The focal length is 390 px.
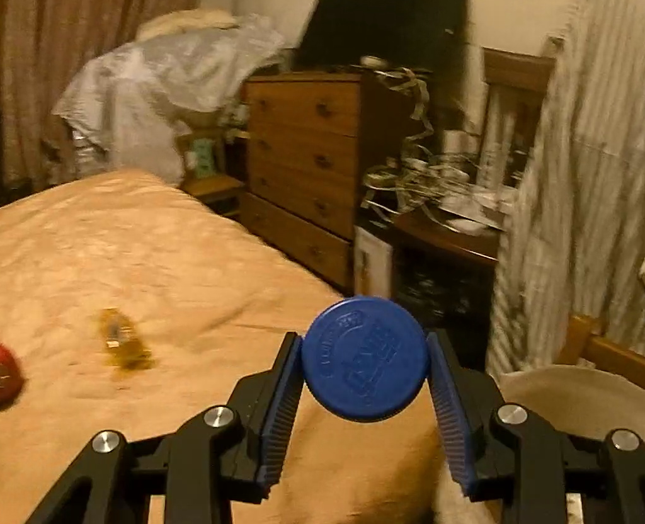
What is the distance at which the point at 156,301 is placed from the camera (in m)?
0.538

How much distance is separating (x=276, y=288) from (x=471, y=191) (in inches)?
29.57

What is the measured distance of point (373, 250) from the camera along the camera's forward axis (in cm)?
128.3

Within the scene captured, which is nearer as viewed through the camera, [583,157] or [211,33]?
[583,157]

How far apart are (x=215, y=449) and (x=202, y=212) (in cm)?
82.0

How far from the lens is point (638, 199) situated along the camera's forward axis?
0.540m

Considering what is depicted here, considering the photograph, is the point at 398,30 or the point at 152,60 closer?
the point at 398,30

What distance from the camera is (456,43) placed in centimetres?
121.8

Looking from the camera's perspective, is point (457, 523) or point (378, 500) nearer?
point (457, 523)

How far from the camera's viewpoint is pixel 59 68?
1797mm

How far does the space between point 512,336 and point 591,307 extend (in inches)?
8.03

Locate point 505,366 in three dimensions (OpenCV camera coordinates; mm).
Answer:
(409, 242, 784)

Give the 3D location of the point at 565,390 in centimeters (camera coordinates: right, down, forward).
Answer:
(26.2, 14.5, 34.5)

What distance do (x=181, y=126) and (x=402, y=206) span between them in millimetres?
1368

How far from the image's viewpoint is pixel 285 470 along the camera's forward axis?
0.296 meters

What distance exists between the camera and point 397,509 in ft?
0.941

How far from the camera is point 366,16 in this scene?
141.1 cm

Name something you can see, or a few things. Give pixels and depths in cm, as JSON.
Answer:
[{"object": "pale round trash tub", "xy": [603, 401], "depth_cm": 32.2}, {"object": "wooden chair", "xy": [634, 370], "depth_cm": 35.4}, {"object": "tan quilted bedspread", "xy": [111, 244], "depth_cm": 72.5}, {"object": "crumpled yellow wrapper", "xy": [123, 338], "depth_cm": 40.4}, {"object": "round blue plastic lid", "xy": [363, 358], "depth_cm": 10.8}]
